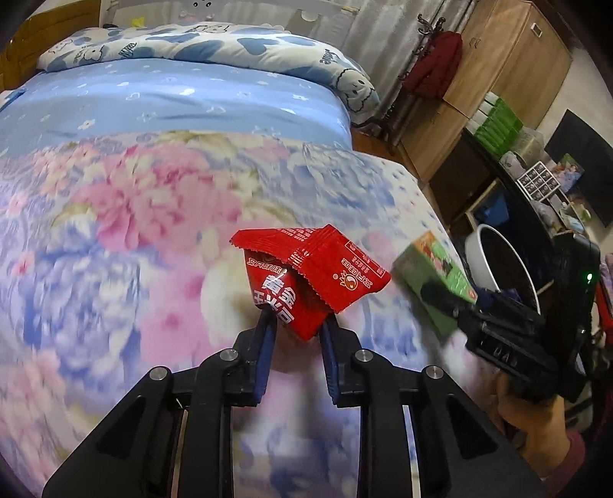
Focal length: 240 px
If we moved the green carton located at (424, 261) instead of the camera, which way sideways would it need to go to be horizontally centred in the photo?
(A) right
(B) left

B

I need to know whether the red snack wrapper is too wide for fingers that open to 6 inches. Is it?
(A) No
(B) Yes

A

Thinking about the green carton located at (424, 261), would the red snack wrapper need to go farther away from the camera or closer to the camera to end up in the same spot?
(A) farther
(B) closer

A

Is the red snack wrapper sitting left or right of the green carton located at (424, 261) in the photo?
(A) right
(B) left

B

